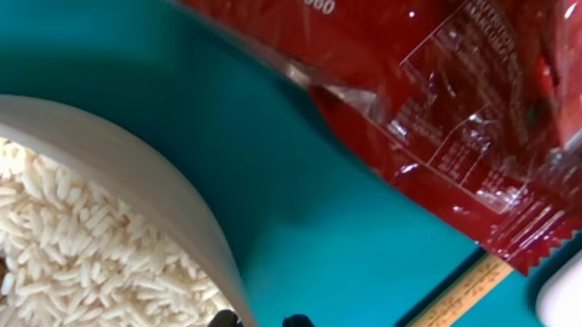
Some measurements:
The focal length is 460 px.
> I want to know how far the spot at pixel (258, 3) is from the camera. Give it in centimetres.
8.0 cm
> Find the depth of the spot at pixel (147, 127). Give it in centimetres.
10.4 cm
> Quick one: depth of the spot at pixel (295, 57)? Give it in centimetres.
8.1 cm
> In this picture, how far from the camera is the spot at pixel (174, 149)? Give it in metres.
0.106 m
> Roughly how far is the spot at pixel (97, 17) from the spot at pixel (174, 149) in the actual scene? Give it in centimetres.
3.2 cm
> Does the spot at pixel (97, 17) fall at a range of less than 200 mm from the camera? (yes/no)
yes
